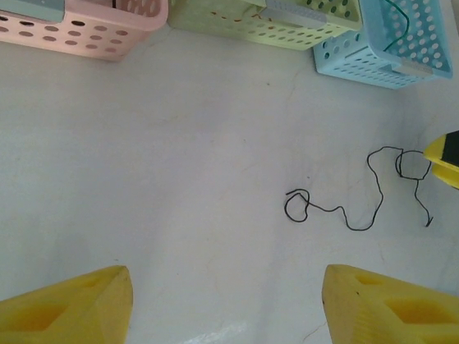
Q: If the camera were level and pointing due north, would the blue basket at (x=355, y=57) be toward the east or west?
A: east
Q: To push the blue basket at (x=355, y=57) off the nearer of the photo's left and right edges, which side of it do I poke, right or left?
A: left
